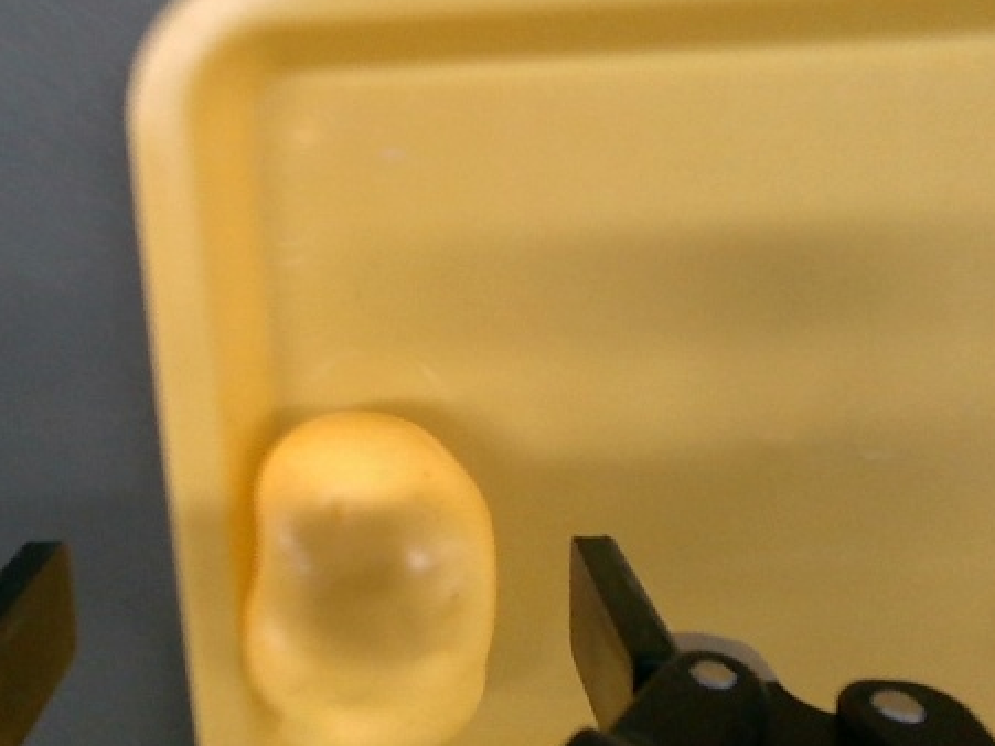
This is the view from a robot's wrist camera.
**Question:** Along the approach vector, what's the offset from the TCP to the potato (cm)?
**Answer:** 3.4 centimeters

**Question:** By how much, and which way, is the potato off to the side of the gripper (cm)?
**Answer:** 0.9 centimeters right

